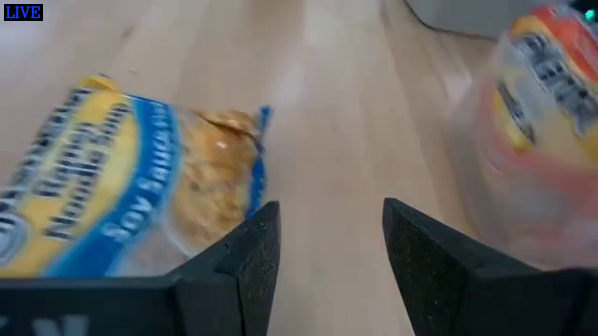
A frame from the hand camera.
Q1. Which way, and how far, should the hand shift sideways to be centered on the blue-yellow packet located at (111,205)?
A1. left: 0.086 m

